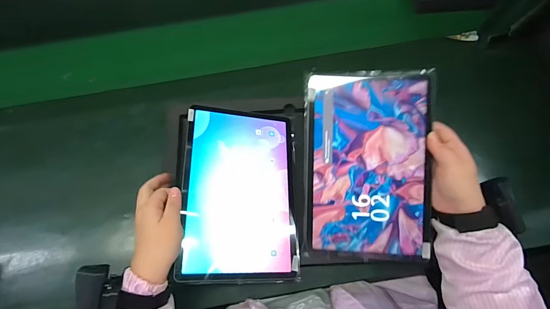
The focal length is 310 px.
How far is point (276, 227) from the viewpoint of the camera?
44.9cm

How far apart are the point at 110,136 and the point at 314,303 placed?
438mm

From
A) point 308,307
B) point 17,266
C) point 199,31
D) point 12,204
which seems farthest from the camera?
point 199,31

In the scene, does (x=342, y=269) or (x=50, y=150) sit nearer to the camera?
(x=342, y=269)

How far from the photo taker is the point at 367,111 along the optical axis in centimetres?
42.5

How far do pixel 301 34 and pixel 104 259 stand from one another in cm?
64.8

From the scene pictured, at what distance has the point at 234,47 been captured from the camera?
776 millimetres

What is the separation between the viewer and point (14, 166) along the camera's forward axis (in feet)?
1.776

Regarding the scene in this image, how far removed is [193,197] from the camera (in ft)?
1.389

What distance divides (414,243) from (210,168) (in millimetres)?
303

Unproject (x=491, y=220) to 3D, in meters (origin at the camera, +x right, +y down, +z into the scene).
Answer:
(0.267, 0.082, 0.377)

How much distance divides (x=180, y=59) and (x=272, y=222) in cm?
47.6

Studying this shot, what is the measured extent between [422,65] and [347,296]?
0.502 meters

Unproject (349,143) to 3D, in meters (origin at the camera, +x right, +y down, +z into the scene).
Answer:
(0.103, -0.016, 0.428)

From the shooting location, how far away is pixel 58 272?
473 millimetres

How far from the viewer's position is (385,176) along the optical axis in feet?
1.389

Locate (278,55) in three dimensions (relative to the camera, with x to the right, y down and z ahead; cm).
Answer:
(1.0, -25.8, 80.0)

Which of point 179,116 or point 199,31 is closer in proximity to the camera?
point 179,116

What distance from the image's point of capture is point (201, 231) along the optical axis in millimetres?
413

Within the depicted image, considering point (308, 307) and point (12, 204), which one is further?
point (12, 204)

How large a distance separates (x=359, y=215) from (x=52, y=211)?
505 millimetres

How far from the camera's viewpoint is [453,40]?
59.4 cm

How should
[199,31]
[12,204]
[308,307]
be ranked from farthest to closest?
[199,31], [12,204], [308,307]
